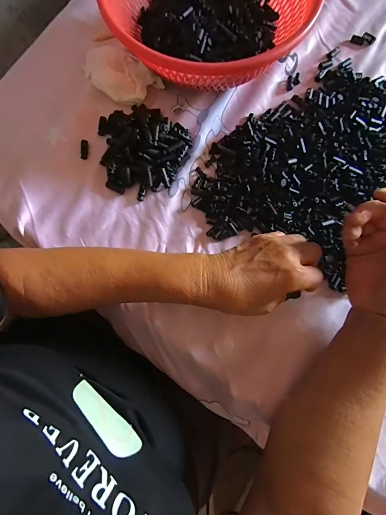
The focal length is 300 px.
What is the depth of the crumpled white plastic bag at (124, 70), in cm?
40.6
